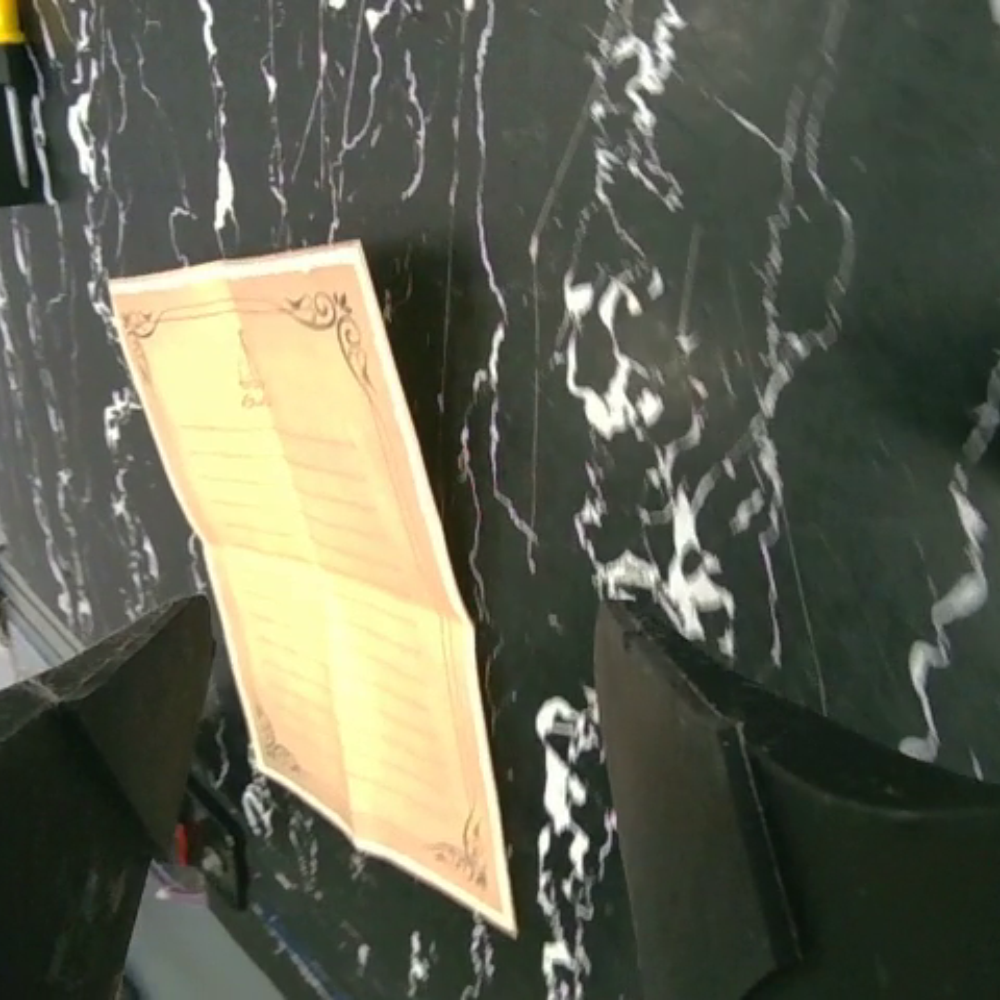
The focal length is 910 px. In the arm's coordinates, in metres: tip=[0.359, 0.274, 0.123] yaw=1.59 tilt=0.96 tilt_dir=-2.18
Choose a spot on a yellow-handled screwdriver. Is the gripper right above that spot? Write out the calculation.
Yellow-handled screwdriver: pixel (9, 57)
Spot straight below the gripper: (742, 474)
Offset right in the image ≈ -0.396 m
Offset up in the image ≈ 0.118 m
Image right, in the arm's axes = (cos(yaw), sin(yaw)) = (cos(1.59), sin(1.59)) = (-0.019, 1.000)
Image up, in the arm's axes = (-sin(yaw), cos(yaw)) = (-1.000, -0.019)
Move = offset right × image right + offset up × image up = -0.396 × (-0.019, 1.000) + 0.118 × (-1.000, -0.019) = (-0.110, -0.398) m
Goal = tip + move = (0.359, 0.274) + (-0.110, -0.398) = (0.249, -0.124) m
Distance to move = √((-0.110)² + (-0.398)²) = 0.413 m
Lined up (within 0.02 m)? 0.413 ≥ 0.02, so no
